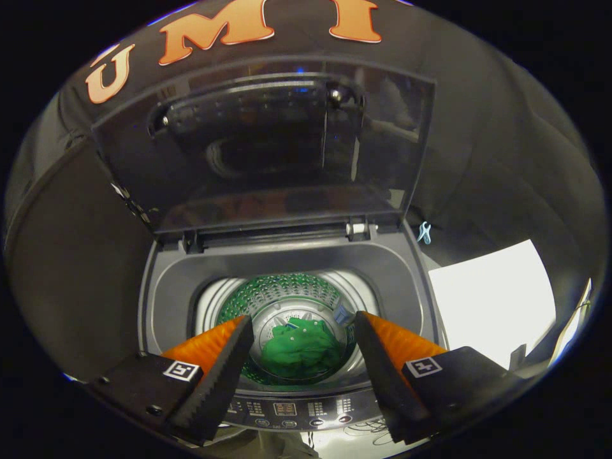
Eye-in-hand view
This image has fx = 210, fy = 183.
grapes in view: no
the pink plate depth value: no pink plate visible
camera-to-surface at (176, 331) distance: 21 cm
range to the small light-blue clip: 111 cm
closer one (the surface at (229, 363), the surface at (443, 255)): the surface at (229, 363)
